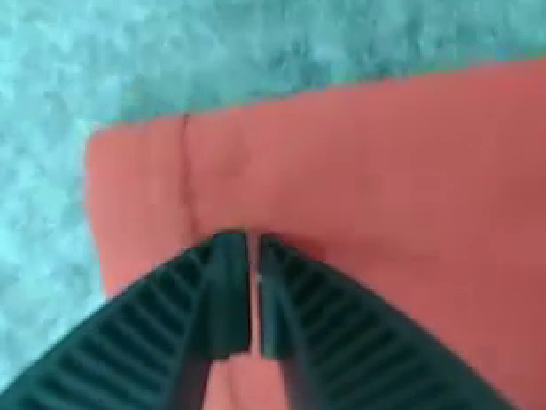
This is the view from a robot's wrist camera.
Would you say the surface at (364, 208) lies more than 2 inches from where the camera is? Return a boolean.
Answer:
True
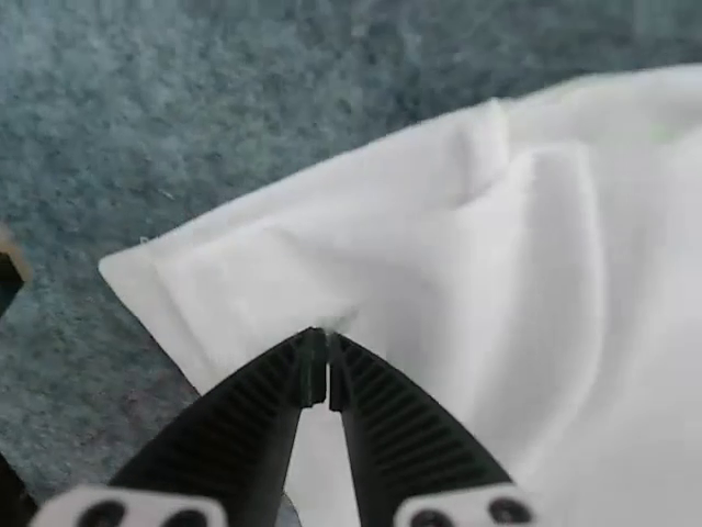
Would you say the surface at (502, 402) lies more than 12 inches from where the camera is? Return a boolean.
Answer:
False
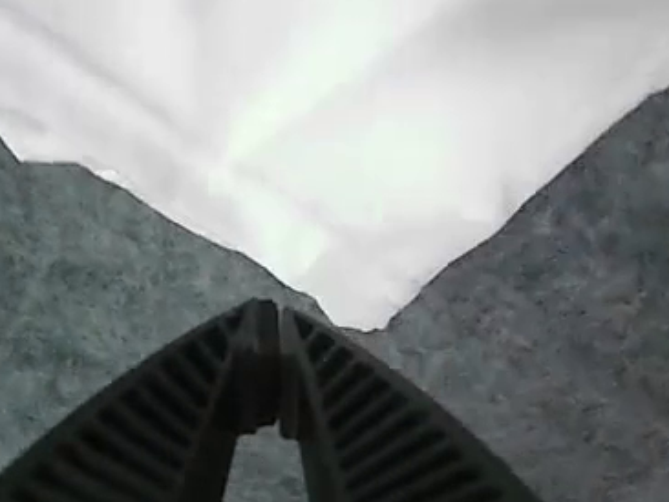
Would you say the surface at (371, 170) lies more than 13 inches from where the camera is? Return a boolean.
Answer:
False
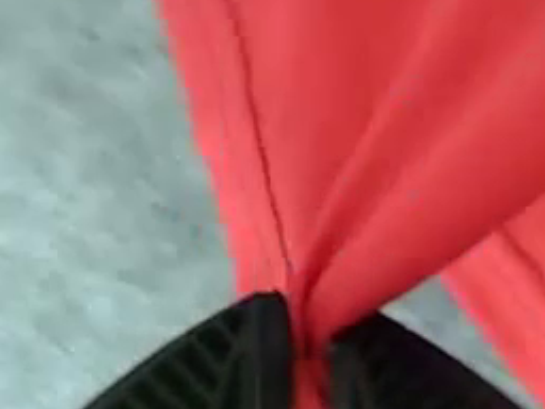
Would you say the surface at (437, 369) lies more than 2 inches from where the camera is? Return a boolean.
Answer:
True
